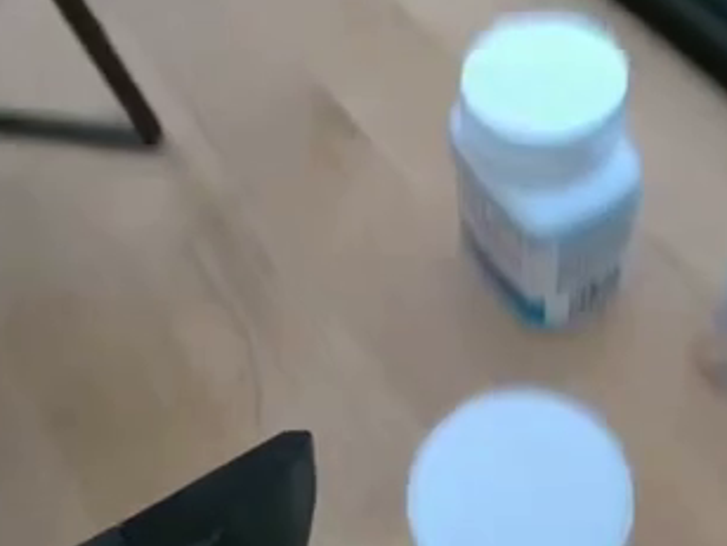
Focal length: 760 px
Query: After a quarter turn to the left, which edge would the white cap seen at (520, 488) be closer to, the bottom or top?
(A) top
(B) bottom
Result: (A) top
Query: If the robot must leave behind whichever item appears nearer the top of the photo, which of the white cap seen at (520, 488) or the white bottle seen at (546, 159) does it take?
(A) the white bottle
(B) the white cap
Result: (B) the white cap
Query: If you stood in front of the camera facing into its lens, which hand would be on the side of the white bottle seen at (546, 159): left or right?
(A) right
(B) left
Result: (B) left
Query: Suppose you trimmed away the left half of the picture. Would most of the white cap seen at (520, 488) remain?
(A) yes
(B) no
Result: (A) yes
